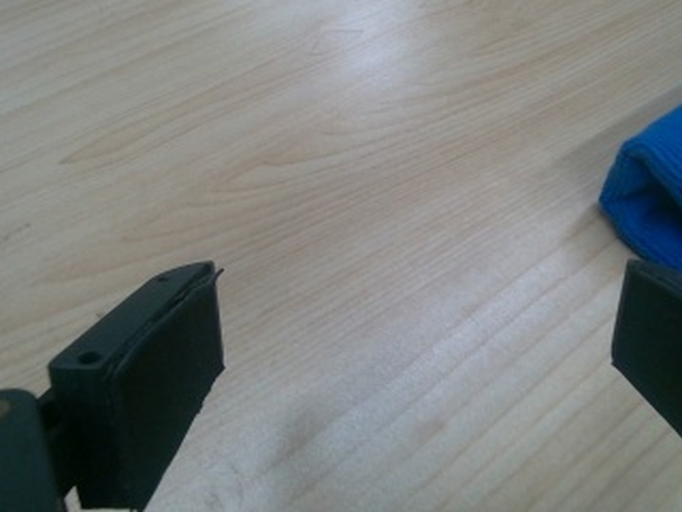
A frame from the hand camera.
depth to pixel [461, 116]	206 mm
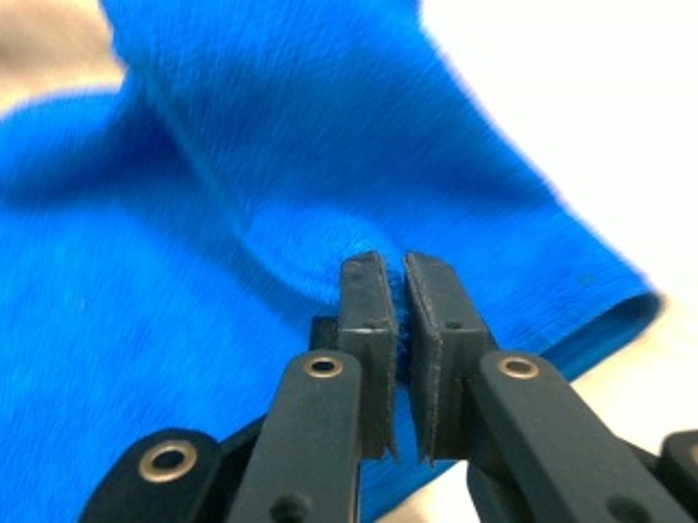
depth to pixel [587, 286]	116 mm
